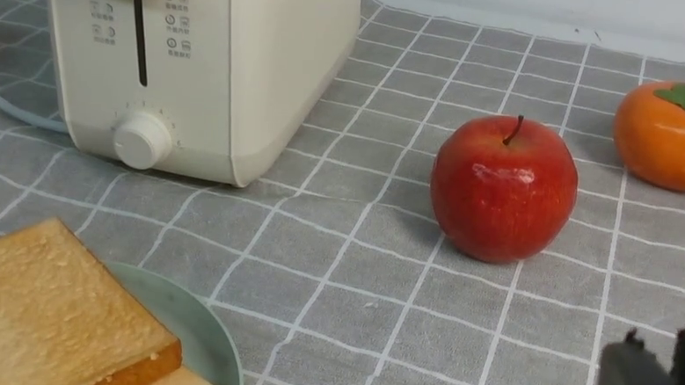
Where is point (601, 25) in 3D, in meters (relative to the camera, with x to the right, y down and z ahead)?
(0.239, -0.155, 0.740)

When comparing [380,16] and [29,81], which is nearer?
[29,81]

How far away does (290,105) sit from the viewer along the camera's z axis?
49.3 cm

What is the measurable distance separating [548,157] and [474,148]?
39 mm

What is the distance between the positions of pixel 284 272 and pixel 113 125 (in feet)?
0.44

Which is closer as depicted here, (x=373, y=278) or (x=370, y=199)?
(x=373, y=278)

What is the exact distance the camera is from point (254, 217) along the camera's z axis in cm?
47.5

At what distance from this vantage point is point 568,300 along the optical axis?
17.05 inches

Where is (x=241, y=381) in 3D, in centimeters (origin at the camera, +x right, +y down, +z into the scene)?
(-4.4, 8.2, 34.4)

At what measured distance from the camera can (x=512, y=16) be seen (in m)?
0.76

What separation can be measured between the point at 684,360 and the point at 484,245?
0.34m

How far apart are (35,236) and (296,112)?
18.2 centimetres

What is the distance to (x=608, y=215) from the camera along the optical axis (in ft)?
1.65

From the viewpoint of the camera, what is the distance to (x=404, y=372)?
0.38 meters

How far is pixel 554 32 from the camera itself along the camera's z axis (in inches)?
29.38

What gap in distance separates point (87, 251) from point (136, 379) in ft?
0.27

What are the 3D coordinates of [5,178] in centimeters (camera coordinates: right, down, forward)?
(-20.7, -0.8, 49.4)

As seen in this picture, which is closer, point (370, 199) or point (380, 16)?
point (370, 199)

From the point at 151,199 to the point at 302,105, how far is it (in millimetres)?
114

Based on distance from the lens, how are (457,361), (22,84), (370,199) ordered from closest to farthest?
1. (457,361)
2. (370,199)
3. (22,84)

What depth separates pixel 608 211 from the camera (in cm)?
50.6

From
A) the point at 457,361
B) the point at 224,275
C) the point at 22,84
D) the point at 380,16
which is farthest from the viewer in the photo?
the point at 380,16

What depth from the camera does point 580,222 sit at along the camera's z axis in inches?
19.43
